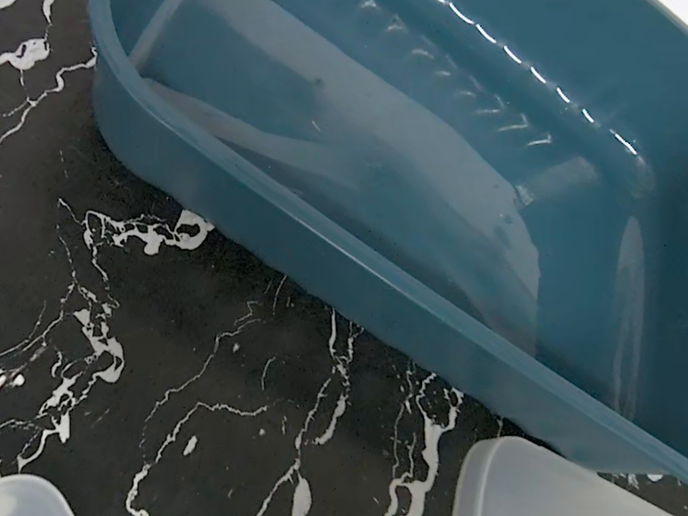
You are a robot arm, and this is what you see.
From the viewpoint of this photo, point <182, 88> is 12 in away.
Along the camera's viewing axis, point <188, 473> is 10 in out.
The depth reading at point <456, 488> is 12 in.
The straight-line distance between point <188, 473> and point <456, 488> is 5 in.
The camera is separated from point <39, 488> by 8 in.
